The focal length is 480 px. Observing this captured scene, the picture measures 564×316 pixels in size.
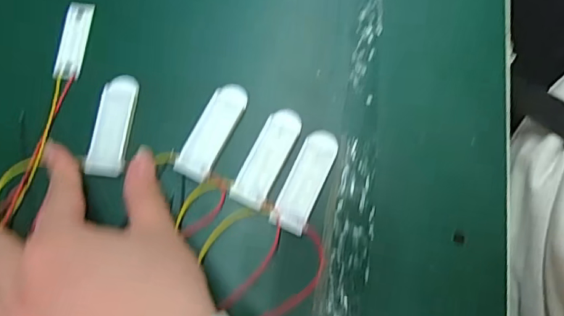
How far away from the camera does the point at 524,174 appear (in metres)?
0.311

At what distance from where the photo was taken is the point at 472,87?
0.948ft

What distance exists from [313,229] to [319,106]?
7.4 cm

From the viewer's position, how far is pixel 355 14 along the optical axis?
11.89 inches

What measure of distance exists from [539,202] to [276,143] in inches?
6.68

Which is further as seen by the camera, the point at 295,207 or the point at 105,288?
the point at 295,207

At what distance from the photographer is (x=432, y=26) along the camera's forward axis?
0.973 feet

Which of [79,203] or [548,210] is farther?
[548,210]

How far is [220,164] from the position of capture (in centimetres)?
27.6

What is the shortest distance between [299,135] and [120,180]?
10.7 centimetres

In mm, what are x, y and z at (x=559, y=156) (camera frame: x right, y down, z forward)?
(176, -1, 304)

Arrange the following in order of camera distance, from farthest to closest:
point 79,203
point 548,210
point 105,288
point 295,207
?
point 548,210 > point 295,207 > point 79,203 > point 105,288

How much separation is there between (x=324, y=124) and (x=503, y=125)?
0.106 meters

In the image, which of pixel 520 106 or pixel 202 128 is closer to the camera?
pixel 202 128

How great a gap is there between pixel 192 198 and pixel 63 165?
0.248 feet

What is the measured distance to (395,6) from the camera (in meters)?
0.300

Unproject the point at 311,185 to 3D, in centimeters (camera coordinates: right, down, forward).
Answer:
(1.7, 1.6, 27.3)

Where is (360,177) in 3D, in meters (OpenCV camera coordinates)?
(0.046, 0.011, 0.276)

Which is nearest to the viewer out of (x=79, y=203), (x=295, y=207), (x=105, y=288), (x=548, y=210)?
(x=105, y=288)

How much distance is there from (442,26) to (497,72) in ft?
0.142

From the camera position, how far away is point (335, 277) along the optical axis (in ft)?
0.864

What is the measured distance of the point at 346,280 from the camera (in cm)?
26.3

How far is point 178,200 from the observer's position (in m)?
0.273
